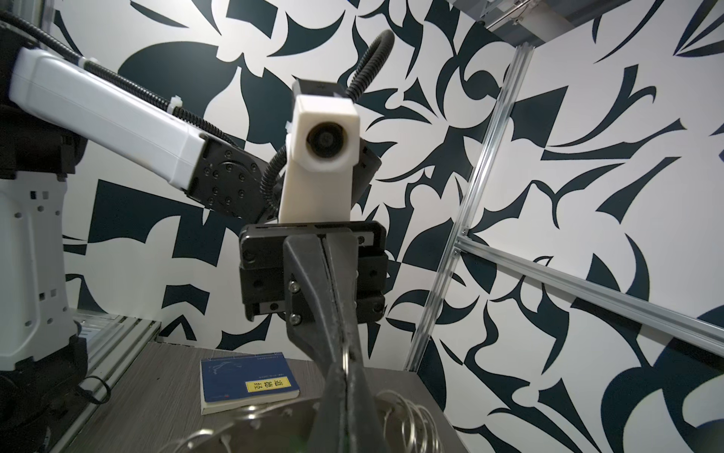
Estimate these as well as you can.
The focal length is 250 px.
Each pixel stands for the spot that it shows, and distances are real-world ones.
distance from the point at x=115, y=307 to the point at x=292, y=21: 29.3 in.
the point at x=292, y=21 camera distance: 22.3 in.
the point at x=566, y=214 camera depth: 20.5 in.
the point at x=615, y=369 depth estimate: 15.9 in.
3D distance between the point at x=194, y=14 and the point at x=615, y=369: 38.4 in.
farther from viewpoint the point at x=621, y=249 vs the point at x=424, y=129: The point at x=424, y=129.
